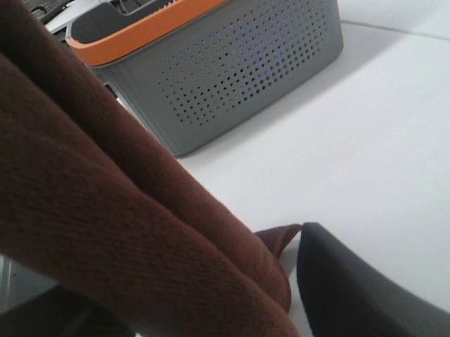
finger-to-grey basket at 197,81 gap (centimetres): 23.9
